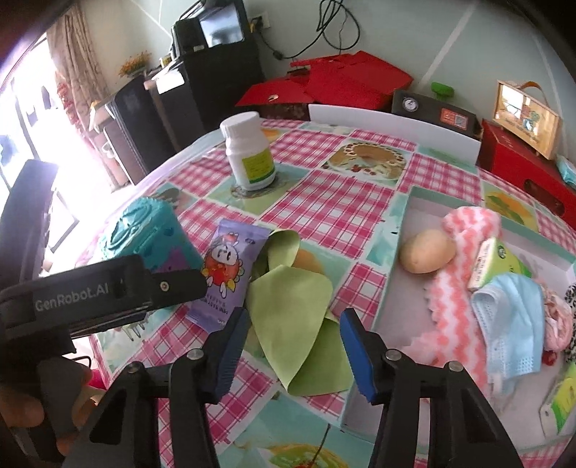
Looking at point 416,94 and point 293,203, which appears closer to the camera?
point 293,203

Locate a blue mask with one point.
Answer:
(511, 324)

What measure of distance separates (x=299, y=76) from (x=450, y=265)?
717mm

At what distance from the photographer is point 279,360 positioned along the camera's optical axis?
0.469 ft

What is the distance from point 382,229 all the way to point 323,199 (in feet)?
0.27

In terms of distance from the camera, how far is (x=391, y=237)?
20.6 cm

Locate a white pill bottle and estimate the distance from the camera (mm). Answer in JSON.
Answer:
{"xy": [250, 155], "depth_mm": 252}

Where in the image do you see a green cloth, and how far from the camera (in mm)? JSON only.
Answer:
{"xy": [299, 317], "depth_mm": 150}

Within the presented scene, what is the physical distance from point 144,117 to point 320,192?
687mm

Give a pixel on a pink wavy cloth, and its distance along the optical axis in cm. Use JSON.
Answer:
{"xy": [464, 288], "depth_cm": 13.0}

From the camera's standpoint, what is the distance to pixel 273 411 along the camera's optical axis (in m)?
0.13

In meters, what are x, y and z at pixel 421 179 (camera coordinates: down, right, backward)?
(-0.105, 0.182, -0.260)

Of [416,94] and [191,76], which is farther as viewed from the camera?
[191,76]

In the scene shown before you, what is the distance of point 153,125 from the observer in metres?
0.55

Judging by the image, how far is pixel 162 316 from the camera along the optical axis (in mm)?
193

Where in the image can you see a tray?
(392, 259)

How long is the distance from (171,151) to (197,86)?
0.848 ft

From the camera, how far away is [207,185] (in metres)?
0.33

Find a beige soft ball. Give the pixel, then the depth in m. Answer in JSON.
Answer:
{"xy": [427, 252], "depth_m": 0.150}

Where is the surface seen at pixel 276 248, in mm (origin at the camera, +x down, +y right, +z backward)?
(-4, -12, -176)

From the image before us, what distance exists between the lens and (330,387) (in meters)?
0.13

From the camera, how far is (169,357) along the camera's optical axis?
0.16m

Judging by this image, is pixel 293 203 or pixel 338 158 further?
pixel 338 158
